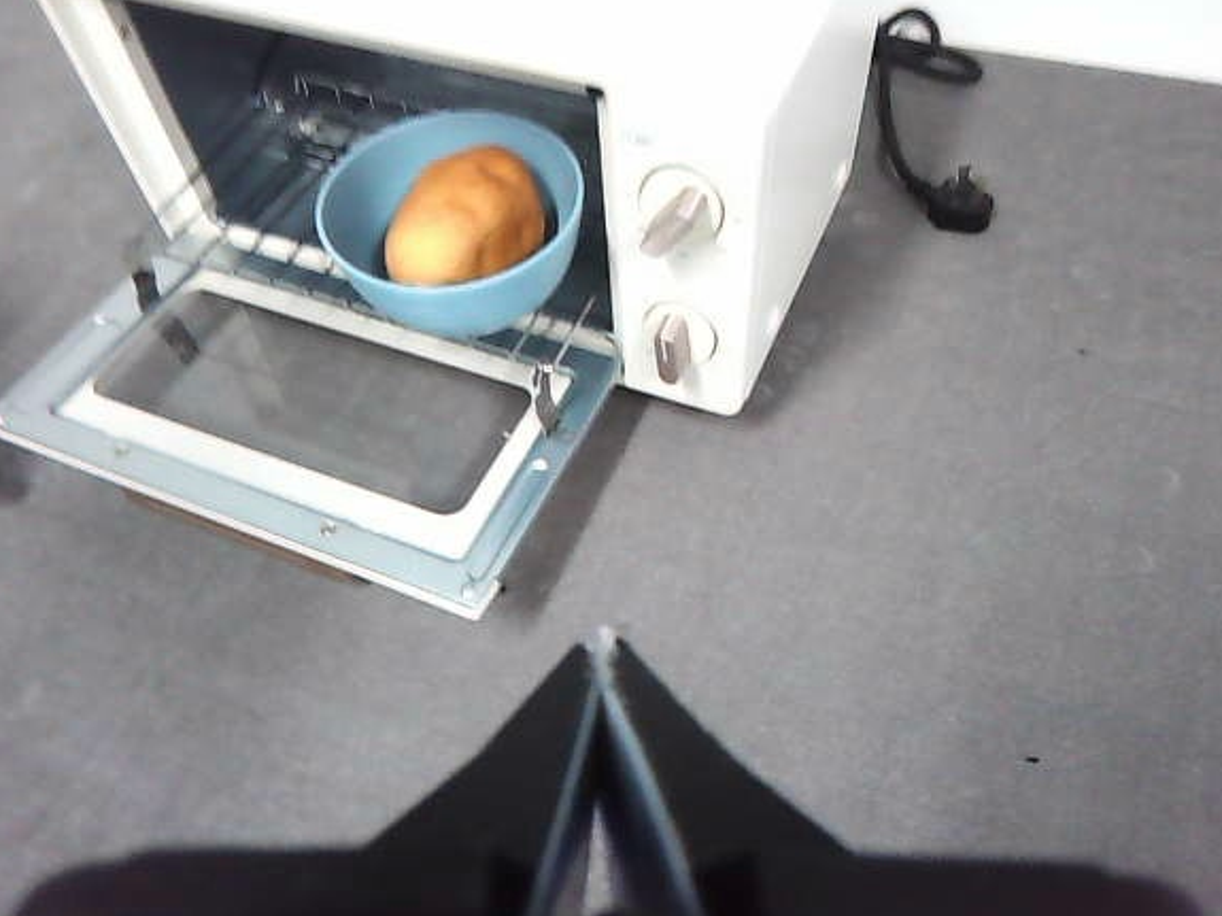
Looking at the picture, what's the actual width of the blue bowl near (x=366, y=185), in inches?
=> 4.8 inches
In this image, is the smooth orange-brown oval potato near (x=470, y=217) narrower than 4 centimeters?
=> No
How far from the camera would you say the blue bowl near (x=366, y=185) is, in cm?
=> 45.4 centimeters
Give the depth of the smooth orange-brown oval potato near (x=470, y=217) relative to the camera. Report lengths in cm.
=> 41.2 centimeters
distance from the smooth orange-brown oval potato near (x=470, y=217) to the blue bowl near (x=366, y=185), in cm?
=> 7.4 centimeters
